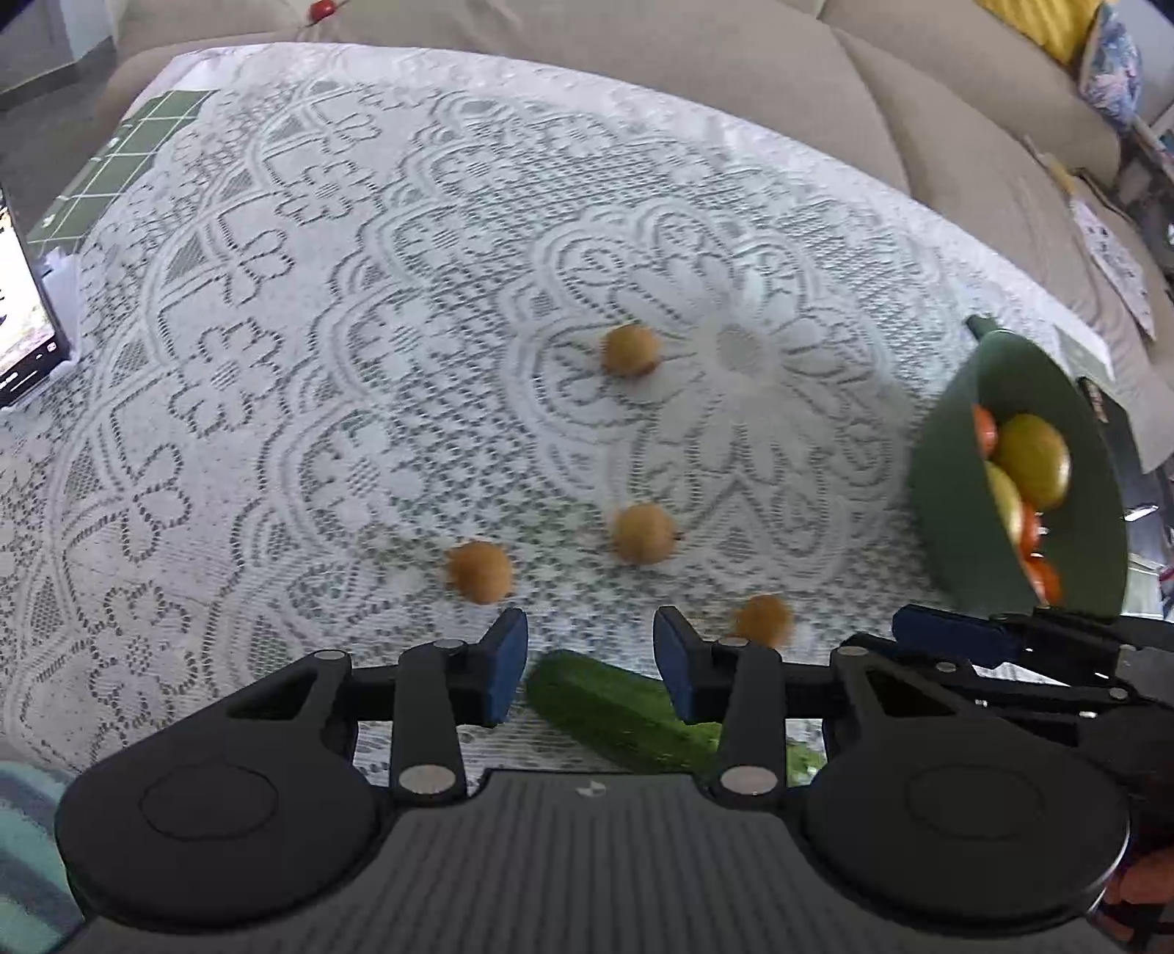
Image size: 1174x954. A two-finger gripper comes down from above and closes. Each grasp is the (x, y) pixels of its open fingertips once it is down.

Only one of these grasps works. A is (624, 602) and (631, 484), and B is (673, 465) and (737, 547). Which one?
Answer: A

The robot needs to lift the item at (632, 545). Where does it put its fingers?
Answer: [[602, 498], [672, 584]]

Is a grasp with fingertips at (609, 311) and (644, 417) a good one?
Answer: Yes

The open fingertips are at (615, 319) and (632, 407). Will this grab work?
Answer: Yes

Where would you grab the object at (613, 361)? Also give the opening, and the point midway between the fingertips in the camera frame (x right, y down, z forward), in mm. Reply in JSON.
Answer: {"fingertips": [[581, 339], [668, 384]], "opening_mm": 49, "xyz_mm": [18, -65, 269]}

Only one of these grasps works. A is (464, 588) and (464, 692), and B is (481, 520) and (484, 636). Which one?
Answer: B

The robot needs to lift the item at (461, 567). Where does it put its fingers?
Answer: [[423, 567], [536, 586]]

